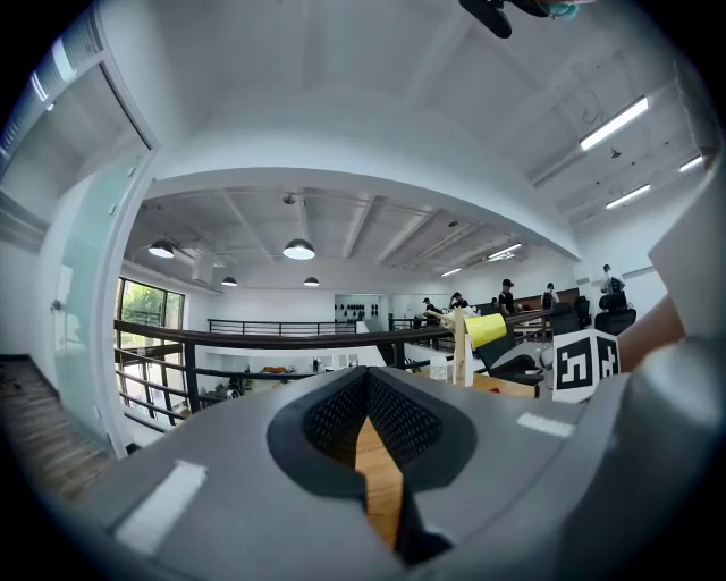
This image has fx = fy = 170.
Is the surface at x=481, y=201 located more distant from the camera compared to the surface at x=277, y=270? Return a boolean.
false
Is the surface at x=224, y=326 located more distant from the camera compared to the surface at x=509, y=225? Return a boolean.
true
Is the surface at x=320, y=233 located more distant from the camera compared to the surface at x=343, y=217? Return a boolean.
true
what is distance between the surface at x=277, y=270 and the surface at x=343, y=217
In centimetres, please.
365 cm
